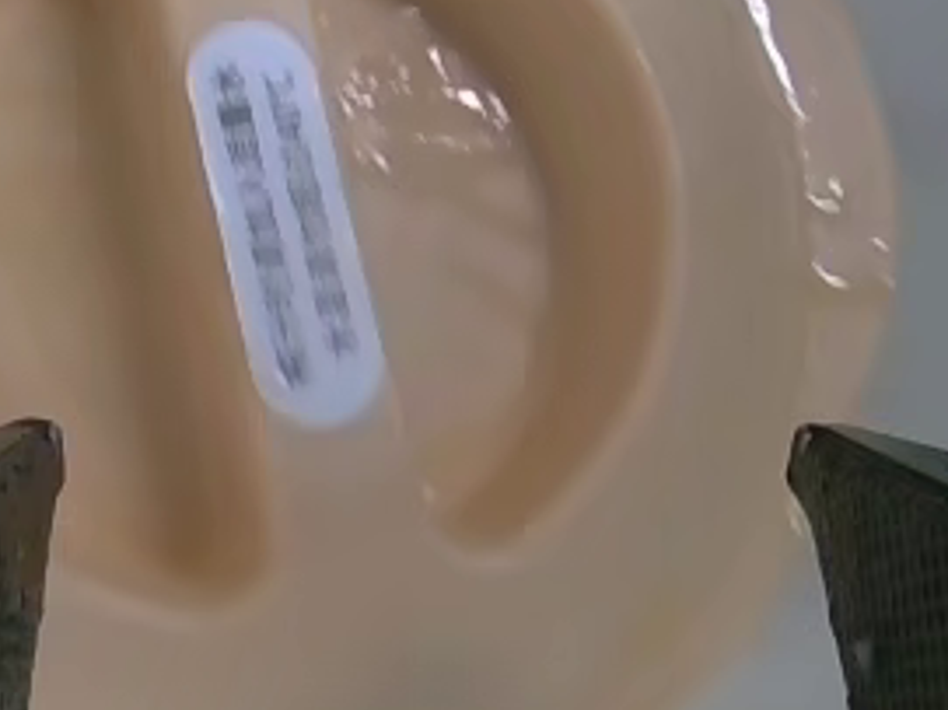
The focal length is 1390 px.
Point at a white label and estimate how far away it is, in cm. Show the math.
Location: (257, 103)
Edge pixels: (238, 21), (332, 426)
Apparent span = √((332 - 238)² + (426 - 21)²) = 416 px
Real span ≈ 4.0 cm
Depth = focal length × real span / apparent span = 1390 × 4.0 / 416 = 13.4 cm
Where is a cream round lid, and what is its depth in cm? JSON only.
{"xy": [187, 43], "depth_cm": 13.3}
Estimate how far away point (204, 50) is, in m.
0.13
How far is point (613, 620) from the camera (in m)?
0.14
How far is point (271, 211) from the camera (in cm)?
13.1
